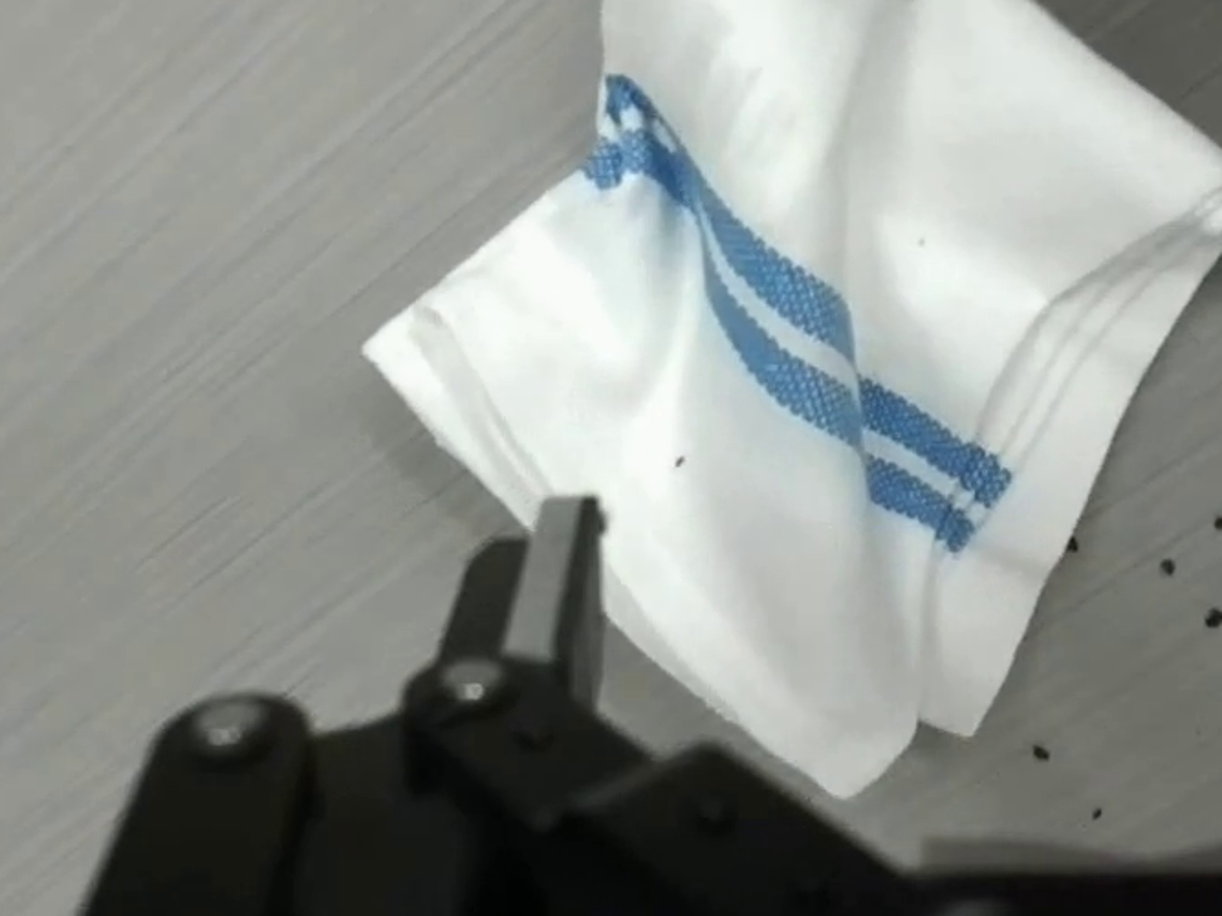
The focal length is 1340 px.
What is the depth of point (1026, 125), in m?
0.254
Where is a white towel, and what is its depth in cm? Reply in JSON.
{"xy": [803, 336], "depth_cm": 26.1}
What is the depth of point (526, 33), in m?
0.282
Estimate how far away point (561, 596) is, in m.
0.131
